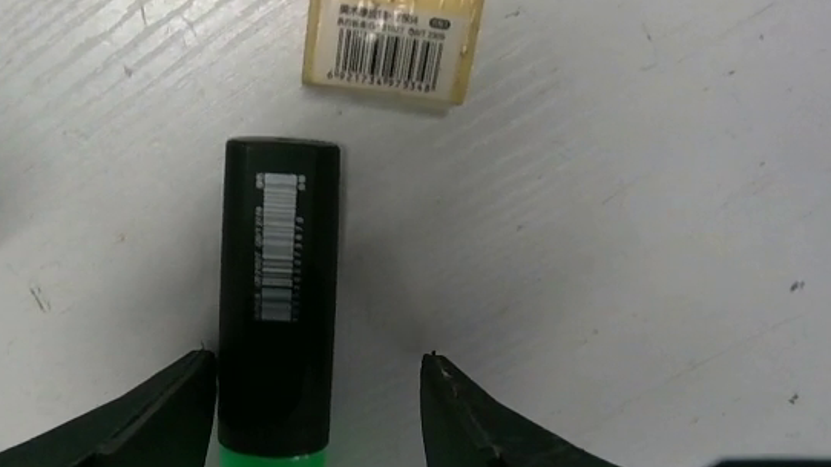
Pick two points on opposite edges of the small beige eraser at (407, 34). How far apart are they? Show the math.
True size ≈ 3.2 cm
Opposite edges: (308, 21), (473, 44)
Size in pixels = √((473 - 308)² + (44 - 21)²) = 167 px
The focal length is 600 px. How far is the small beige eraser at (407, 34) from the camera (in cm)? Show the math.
Distance = focal length × true size / size in pixels = 600 × 3.2 / 167 = 11.5 cm
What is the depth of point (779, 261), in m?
0.149
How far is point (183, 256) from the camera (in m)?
0.141
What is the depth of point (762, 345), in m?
0.158
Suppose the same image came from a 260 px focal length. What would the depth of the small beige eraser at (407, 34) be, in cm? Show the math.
Distance = focal length × true size / size in pixels = 260 × 3.2 / 167 = 5.0 cm
